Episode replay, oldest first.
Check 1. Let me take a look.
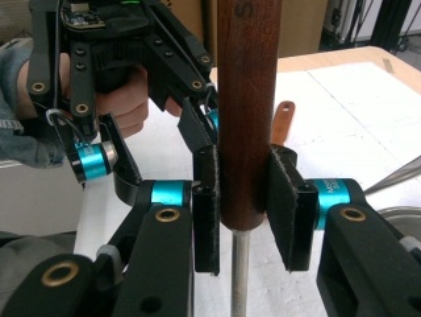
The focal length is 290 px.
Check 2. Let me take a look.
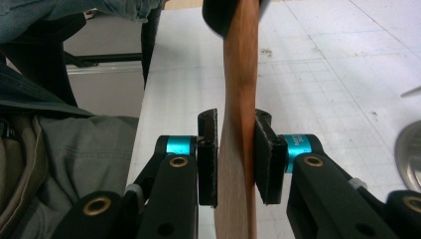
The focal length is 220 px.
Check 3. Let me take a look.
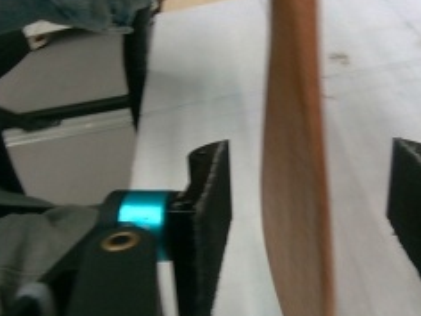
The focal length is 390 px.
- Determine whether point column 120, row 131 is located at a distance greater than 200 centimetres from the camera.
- no
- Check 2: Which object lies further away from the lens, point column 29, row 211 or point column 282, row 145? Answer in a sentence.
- Of point column 29, row 211 and point column 282, row 145, the more distant from the viewpoint is point column 29, row 211.
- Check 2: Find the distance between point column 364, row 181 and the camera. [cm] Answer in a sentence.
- Measured from the camera, point column 364, row 181 is 18.7 centimetres away.
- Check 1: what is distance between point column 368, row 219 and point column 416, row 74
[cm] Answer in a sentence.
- The distance from point column 368, row 219 to point column 416, row 74 is 60.8 centimetres.
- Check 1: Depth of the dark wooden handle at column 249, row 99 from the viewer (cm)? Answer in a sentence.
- Seen from the camera, the dark wooden handle at column 249, row 99 lies at a depth of 8.3 centimetres.
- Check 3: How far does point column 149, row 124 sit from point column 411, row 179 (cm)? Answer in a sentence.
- The distance separating point column 411, row 179 and point column 149, row 124 is roughly 24.3 centimetres.
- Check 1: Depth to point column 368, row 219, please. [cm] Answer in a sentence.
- The z-distance from the camera to point column 368, row 219 is 6.4 centimetres.
